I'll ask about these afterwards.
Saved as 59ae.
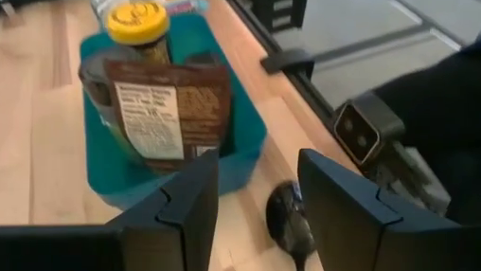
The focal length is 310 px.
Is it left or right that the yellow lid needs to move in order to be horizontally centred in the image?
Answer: right
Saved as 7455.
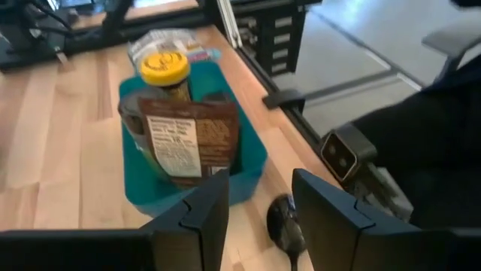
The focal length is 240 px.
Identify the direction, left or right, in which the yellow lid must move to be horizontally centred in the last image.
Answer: right
